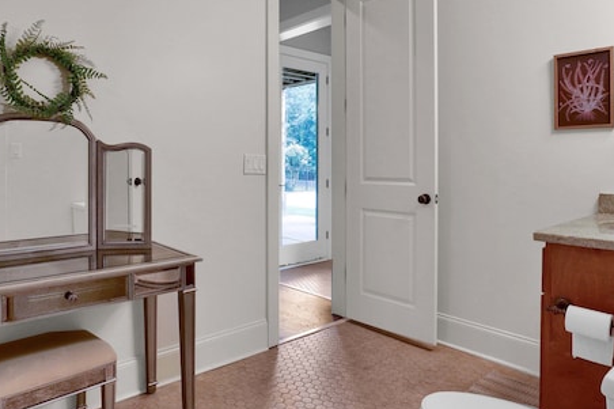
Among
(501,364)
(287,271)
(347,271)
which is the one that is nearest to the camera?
(501,364)

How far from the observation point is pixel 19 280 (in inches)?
56.0

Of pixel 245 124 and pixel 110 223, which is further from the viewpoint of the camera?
pixel 245 124

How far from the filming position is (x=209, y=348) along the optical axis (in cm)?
247

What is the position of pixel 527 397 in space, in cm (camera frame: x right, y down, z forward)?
(104, 91, 232)

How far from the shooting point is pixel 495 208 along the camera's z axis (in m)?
2.70

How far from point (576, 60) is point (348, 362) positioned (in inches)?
77.9

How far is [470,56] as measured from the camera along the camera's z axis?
2708 millimetres

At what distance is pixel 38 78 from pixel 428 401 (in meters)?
1.88

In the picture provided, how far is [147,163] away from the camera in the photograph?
1991mm

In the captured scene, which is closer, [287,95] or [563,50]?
[563,50]

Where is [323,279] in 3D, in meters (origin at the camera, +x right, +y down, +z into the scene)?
(0.15, 0.72, 4.52)

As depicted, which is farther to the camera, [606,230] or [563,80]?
[563,80]

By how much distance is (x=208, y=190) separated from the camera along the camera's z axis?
2.41m

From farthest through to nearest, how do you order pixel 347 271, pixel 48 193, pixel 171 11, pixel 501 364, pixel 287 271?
pixel 287 271
pixel 347 271
pixel 501 364
pixel 171 11
pixel 48 193

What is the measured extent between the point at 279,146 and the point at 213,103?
0.50 metres

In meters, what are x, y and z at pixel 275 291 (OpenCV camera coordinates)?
(-0.20, 0.52, 2.78)

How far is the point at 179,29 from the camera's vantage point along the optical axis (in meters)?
2.22

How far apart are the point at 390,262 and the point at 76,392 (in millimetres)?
1958

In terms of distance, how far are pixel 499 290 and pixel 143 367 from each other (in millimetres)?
1983

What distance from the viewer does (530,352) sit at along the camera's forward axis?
2.61m

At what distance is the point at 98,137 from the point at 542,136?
2265 mm

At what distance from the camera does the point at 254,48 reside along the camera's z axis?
255 cm
